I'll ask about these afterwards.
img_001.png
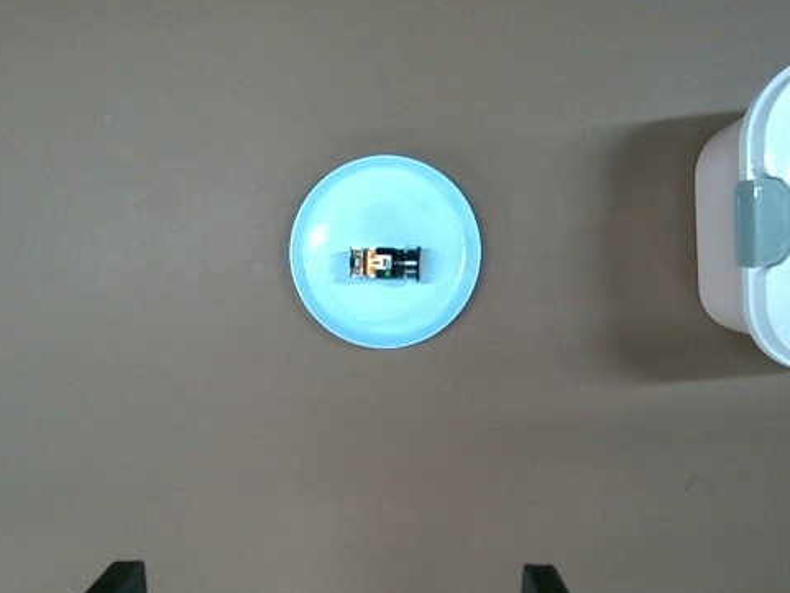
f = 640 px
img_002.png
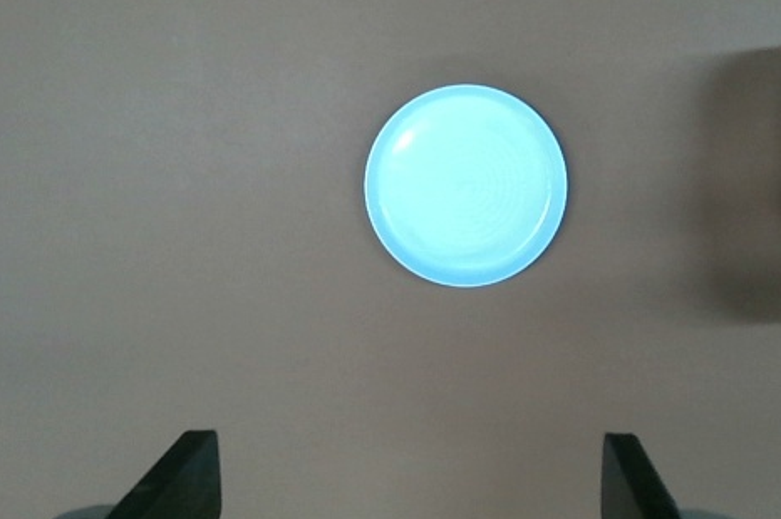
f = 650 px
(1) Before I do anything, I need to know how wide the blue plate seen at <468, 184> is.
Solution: ~0.189 meters
